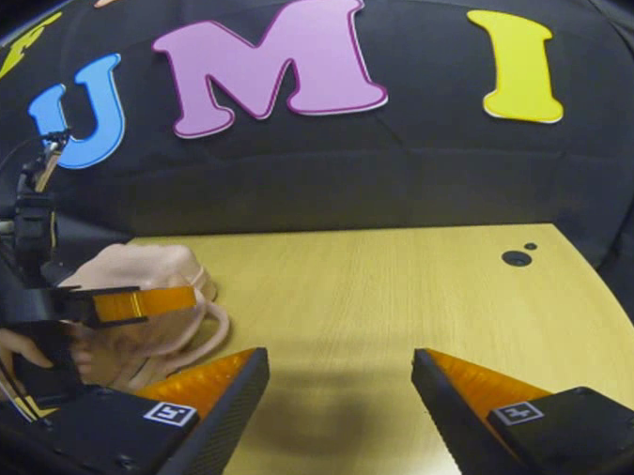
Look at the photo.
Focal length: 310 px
Q1. Between the spot at (416, 131) and the spot at (475, 344), which is nearer the lens?
A1. the spot at (475, 344)

Q2. How much is the distance from the spot at (526, 288) to the spot at (306, 256)?
A2. 15.8 in

Q3. Measure the straight-line distance from the spot at (416, 131) to the spot at (475, 344).
A3. 14.6 in

Q4. Work out how far the spot at (526, 288) is from the camera's viewpoint.
A4. 14.8 in

Q5. Which lies at a shorter distance from the camera: the spot at (333, 235) or the spot at (547, 261)?
A5. the spot at (547, 261)

Q6. distance camera the spot at (306, 256)
A6. 22.7 in

